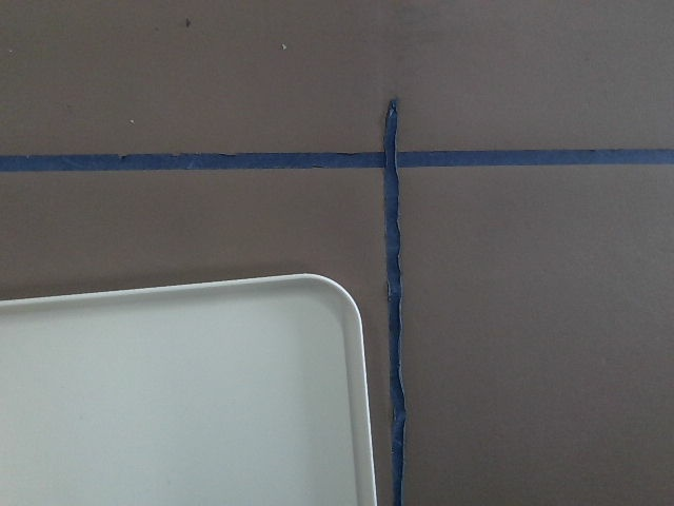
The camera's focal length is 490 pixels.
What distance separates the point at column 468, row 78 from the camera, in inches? Around 12.6 in
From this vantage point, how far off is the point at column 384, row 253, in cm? Around 31.5 cm
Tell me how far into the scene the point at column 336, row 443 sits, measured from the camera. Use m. Around 0.309 m
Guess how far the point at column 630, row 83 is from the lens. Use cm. Around 33.0 cm
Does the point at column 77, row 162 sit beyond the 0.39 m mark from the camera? No
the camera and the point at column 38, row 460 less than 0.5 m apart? Yes
